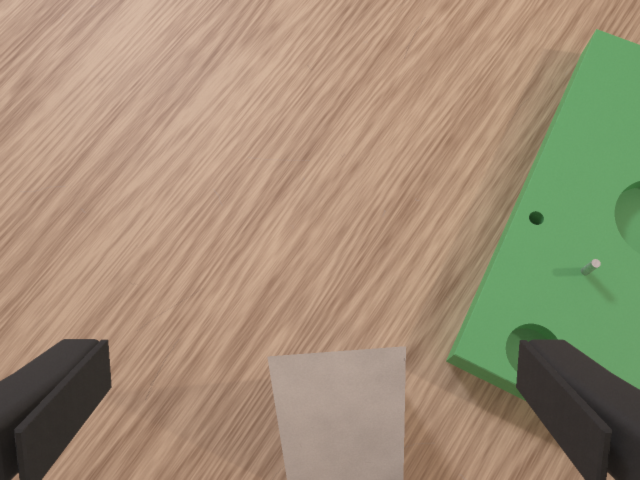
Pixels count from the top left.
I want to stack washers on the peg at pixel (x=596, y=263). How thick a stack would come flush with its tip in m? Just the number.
0.014
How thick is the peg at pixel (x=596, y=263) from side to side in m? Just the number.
0.004
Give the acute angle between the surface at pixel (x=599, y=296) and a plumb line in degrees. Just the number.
90
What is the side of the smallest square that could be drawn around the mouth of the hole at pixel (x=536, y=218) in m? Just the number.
0.008
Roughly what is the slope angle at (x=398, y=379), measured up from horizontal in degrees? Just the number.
53
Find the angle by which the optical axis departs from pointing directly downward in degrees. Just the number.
20
